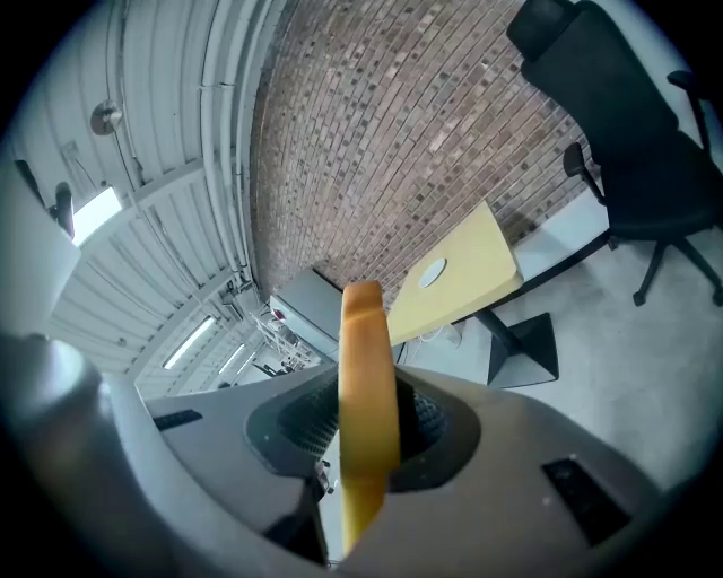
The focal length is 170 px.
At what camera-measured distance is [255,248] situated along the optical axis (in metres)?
2.597

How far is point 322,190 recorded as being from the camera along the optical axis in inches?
50.64

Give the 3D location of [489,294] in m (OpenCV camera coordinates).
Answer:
(0.285, 0.019, 0.331)

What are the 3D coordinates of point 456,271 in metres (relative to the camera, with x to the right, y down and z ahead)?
(0.316, -0.047, 0.529)

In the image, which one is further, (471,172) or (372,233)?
(372,233)

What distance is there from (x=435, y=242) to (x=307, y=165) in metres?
1.167

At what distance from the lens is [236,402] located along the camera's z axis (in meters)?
0.056

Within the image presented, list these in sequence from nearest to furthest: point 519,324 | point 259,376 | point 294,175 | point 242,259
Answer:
1. point 519,324
2. point 294,175
3. point 242,259
4. point 259,376

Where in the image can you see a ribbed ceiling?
(157, 148)

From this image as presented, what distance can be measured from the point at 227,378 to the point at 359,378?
7509mm

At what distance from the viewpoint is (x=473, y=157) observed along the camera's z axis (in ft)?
2.269

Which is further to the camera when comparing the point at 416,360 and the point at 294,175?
the point at 416,360

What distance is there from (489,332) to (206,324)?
4072mm

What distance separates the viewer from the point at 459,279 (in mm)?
485

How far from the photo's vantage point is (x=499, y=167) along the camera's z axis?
2.146 feet

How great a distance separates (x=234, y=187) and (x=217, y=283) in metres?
2.006

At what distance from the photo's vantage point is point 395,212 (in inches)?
45.08

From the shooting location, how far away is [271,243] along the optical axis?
222.1 centimetres
